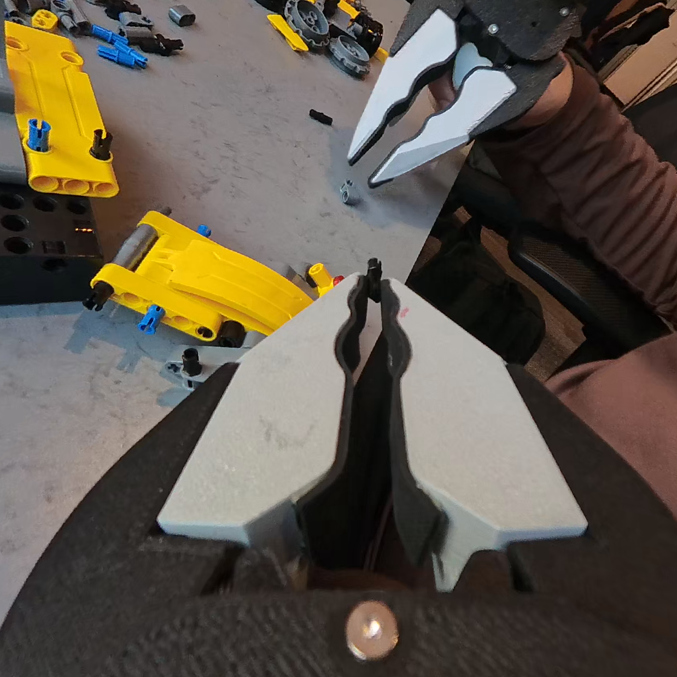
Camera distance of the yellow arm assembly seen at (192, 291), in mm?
149
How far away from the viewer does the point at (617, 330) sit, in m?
0.368
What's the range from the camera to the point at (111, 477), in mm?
76
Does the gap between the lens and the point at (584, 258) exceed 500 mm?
Nope
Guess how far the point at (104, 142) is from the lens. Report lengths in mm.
145
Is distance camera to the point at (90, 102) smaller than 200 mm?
Yep
